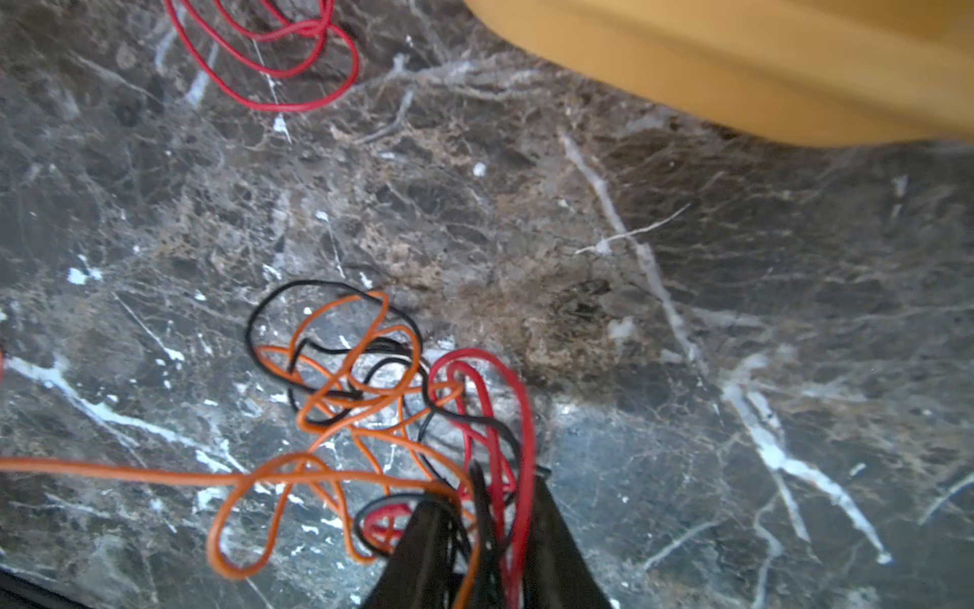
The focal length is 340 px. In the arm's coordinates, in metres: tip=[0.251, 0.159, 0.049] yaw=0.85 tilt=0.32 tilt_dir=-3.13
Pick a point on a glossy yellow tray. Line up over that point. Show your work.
Glossy yellow tray: at (813, 72)
Spot straight below the gripper: (483, 496)
Offset right in the picture ≈ 0.045 m
Offset up in the picture ≈ 0.086 m
Picture right, in the arm's axes = (cos(yaw), sin(yaw)) = (cos(0.85), sin(0.85)) = (0.660, 0.751)
Picture up, in the arm's axes = (-sin(yaw), cos(yaw)) = (-0.751, 0.660)
Move = offset right × picture right + offset up × picture up = 0.045 × (0.660, 0.751) + 0.086 × (-0.751, 0.660) = (-0.035, 0.091) m
Goal = tip + move = (0.251, 0.159) + (-0.035, 0.091) = (0.216, 0.250) m
Distance to move = √((-0.035)² + 0.091²) = 0.097 m
Lined up already (within 0.02 m)? 0.097 ≥ 0.02, so no
